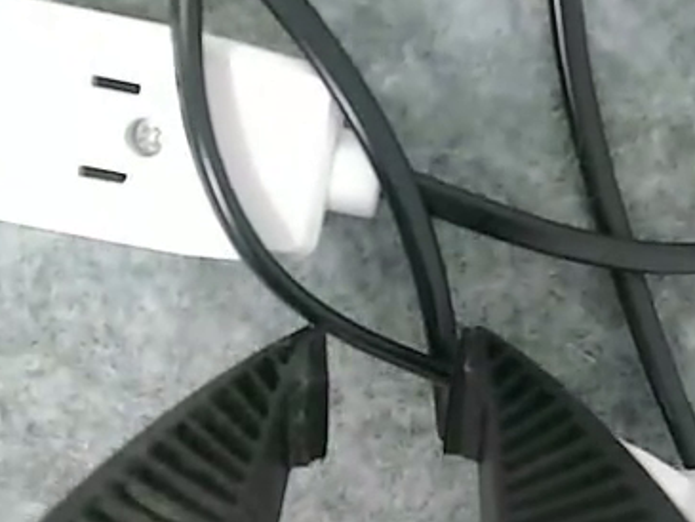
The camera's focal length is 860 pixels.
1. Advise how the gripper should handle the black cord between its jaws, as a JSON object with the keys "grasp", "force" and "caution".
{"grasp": "close the jaws across the cord", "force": "gentle but firm", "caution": "avoid pinching, kinking or yanking it"}
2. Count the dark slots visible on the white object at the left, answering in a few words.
Two dark slots
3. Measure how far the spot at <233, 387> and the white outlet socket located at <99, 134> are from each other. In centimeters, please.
3.8
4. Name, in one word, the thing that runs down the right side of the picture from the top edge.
Cable
